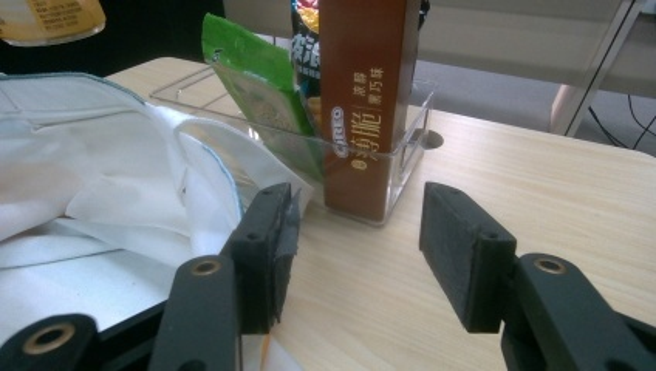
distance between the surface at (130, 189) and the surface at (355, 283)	0.23 meters
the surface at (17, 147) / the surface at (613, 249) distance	0.49 meters
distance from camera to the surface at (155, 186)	0.31 meters
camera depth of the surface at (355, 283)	0.25 meters
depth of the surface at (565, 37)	1.20 meters
